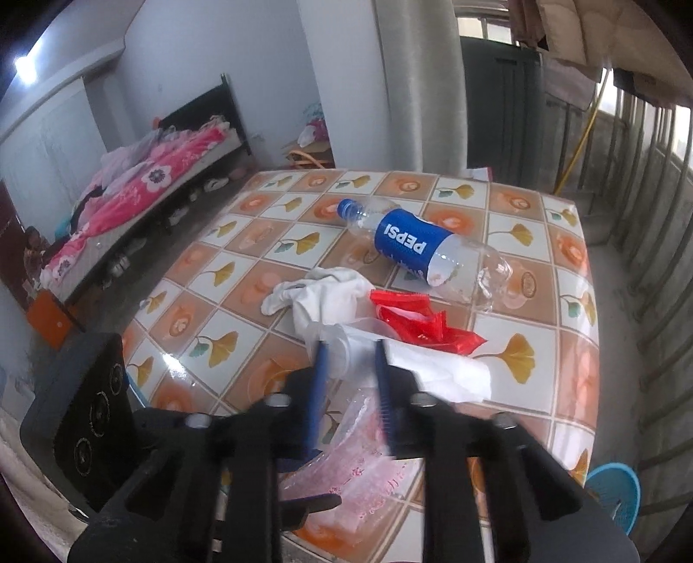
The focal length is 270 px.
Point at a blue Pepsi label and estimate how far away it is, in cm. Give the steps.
Position in the image: (405, 239)
Edges: (397, 261), (420, 219)
Apparent size = √((420 - 397)² + (261 - 219)²) = 48 px
Physical size ≈ 4.9 cm
Distance from the camera = focal length × physical size / apparent size = 270 × 4.9 / 48 = 27.6 cm
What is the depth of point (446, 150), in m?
0.778
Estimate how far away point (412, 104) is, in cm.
68.7
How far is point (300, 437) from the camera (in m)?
0.071
